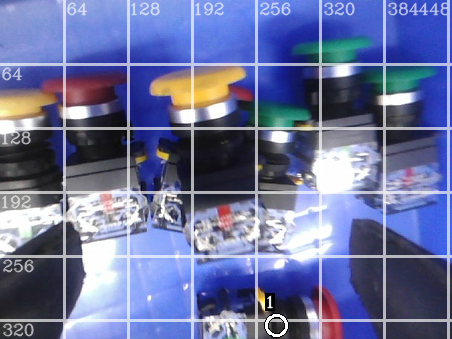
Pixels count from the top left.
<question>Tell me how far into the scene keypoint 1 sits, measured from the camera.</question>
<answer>20.7 cm</answer>
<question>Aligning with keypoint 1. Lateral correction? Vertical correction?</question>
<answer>3.6 cm to the right; 8.5 cm down</answer>
